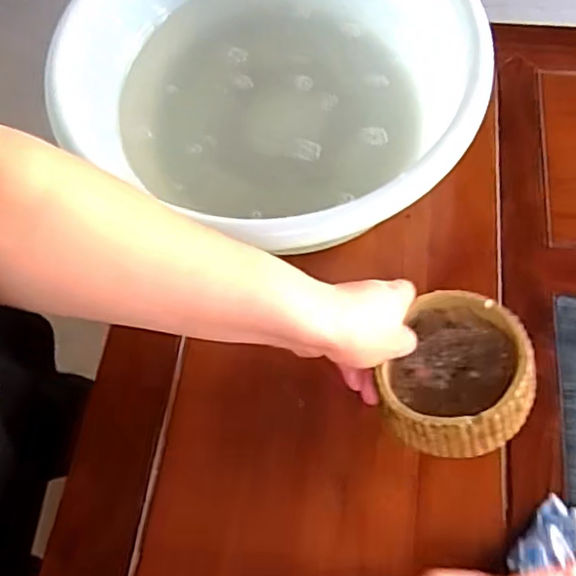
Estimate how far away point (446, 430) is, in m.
0.469
